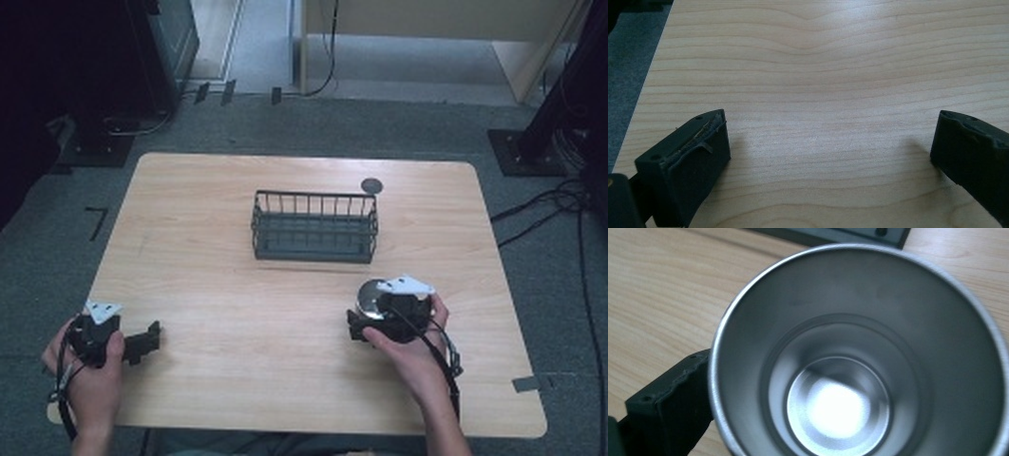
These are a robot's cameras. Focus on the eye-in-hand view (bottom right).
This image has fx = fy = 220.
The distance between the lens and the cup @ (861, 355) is 4.8 inches.
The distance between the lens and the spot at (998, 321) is 5.9 inches.
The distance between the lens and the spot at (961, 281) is 6.6 inches.
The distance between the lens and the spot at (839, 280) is 3.4 inches.
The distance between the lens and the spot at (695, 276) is 7.5 inches.
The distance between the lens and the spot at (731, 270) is 7.5 inches.
